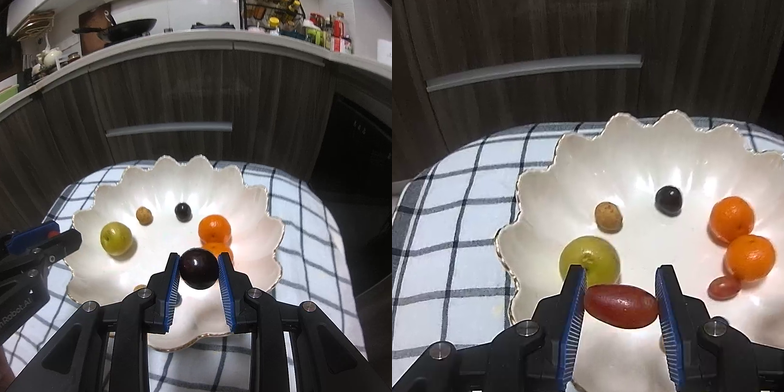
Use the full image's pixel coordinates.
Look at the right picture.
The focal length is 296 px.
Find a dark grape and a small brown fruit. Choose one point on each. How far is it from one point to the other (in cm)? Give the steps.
Dark grape: pixel (668, 199), depth ≈ 28.7 cm
Small brown fruit: pixel (608, 217), depth ≈ 27.1 cm
Gap across the image ≈ 6.0 cm
Depth gap = 28.7 − 27.1 = 1.6 cm
Distance = √(gap across the image² + depth gap²) = √(6.0² + 1.6²) = 6.2 cm
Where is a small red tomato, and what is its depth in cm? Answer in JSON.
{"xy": [724, 287], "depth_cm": 23.2}
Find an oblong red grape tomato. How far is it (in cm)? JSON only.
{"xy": [621, 305], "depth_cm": 10.6}
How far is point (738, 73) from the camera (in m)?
0.777
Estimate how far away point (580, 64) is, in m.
0.691
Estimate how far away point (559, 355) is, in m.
0.067
